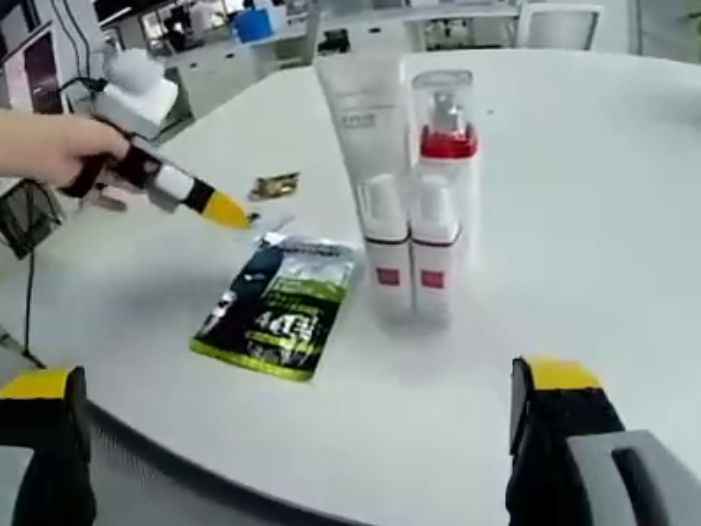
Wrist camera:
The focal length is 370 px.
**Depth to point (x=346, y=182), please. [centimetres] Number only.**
47.0

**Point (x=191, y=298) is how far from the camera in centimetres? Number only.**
34.5

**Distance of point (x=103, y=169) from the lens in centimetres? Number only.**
28.7

